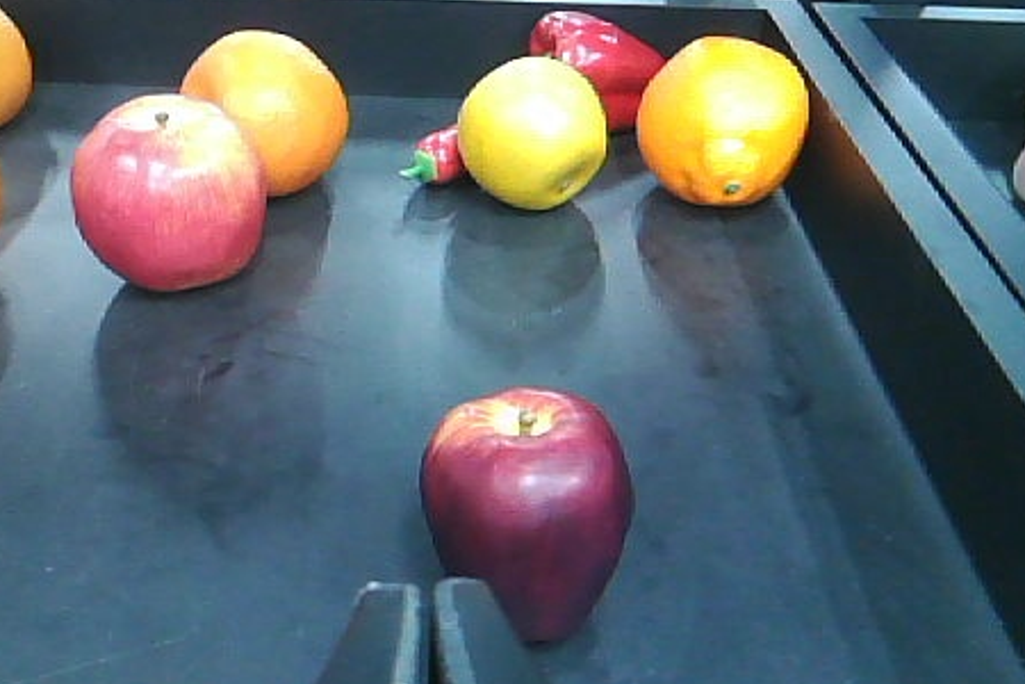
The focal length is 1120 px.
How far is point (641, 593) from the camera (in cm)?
41.1
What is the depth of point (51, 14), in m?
0.783
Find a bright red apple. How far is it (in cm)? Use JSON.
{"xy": [525, 473], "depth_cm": 36.9}
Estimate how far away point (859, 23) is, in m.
0.732
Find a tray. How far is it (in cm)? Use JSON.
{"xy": [23, 500], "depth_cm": 46.2}
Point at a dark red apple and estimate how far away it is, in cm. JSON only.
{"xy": [165, 172], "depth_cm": 53.5}
